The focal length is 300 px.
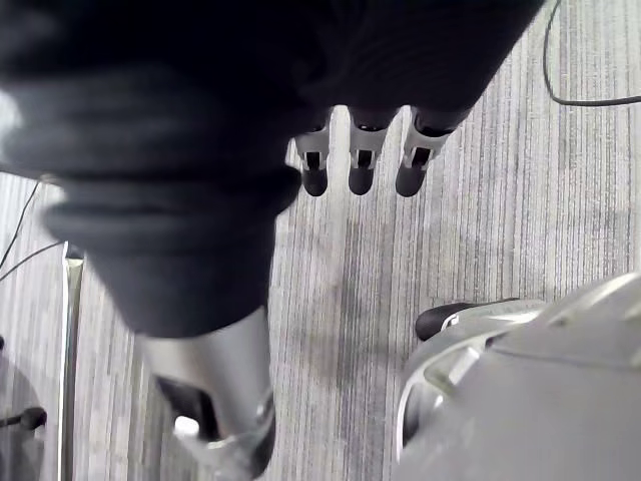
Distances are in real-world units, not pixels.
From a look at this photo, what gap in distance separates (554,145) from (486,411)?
1.820ft

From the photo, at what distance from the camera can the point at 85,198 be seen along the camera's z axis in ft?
0.181

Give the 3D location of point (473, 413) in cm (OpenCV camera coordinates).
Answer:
(8.7, 8.7, 16.4)

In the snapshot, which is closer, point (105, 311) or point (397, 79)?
point (397, 79)

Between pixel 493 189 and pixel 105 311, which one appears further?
pixel 105 311

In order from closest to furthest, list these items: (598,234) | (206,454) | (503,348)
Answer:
(206,454)
(503,348)
(598,234)

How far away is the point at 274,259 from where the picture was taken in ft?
2.204

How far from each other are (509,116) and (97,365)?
1.100m

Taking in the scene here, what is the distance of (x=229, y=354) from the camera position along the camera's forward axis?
7.8 centimetres

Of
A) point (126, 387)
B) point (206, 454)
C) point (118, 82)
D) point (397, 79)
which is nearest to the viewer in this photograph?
point (118, 82)

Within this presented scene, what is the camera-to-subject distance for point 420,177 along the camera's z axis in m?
0.164

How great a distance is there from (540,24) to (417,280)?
1.649ft

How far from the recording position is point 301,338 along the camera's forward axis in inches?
24.87

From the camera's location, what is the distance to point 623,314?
0.151 metres

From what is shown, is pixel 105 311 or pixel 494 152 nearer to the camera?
pixel 494 152

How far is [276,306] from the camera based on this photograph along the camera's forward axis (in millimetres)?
656

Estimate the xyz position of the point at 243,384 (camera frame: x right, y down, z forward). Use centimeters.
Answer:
(-1.9, 3.7, 8.4)

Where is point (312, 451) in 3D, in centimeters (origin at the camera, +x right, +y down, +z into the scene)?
(0.0, 39.6, 60.4)

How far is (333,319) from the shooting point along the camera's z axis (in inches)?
24.34

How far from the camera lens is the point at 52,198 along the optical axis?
3.054ft

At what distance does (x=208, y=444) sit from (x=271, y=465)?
66.0 cm

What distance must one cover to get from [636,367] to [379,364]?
0.495 metres

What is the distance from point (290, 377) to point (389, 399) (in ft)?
0.652
